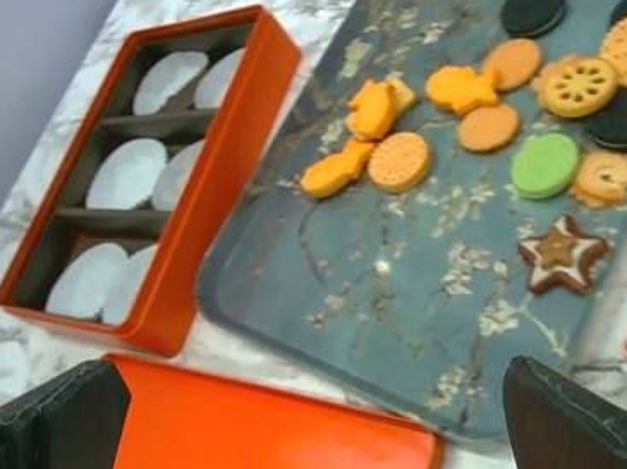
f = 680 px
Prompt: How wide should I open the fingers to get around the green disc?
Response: 0.043 meters

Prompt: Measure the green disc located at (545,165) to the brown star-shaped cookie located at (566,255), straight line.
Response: 0.070 meters

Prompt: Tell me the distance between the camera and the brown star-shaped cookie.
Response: 0.387 meters

